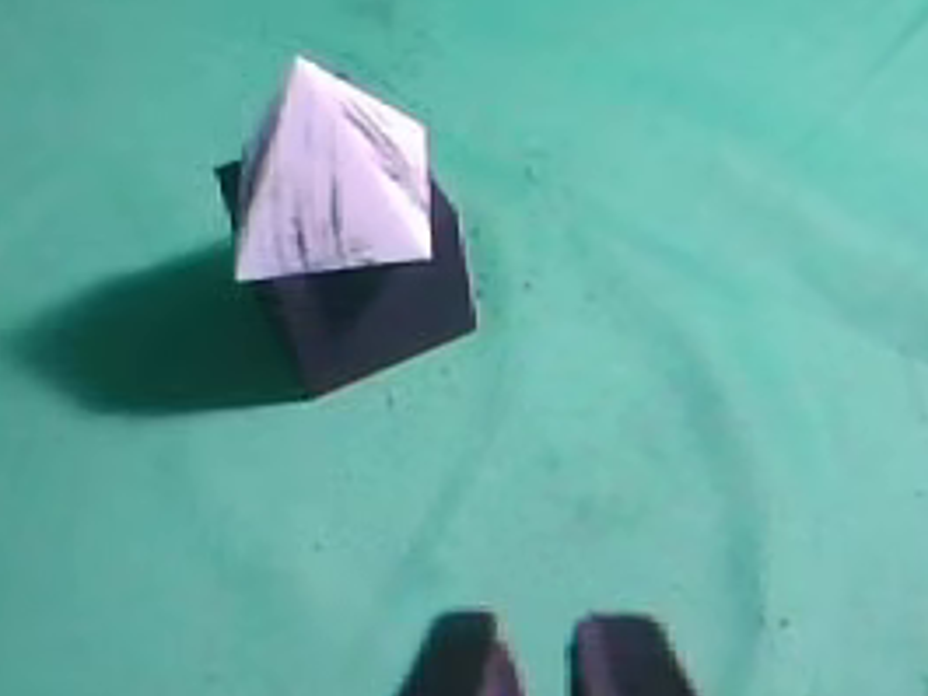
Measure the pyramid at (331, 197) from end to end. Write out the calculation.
Actual span ≈ 6.2 cm
Opposite edges: (325, 70), (335, 269)
Span in pixels = √((335 − 325)² + (269 − 70)²) = 199 px
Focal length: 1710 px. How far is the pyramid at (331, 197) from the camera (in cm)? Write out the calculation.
Depth = focal length × actual span / span in pixels = 1710 × 6.2 / 199 = 53.3 cm
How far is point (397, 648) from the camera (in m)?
0.49
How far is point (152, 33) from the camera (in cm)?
71.3
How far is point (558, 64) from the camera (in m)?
0.67
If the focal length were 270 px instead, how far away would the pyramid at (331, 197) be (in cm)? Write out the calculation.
Depth = focal length × actual span / span in pixels = 270 × 6.2 / 199 = 8.4 cm
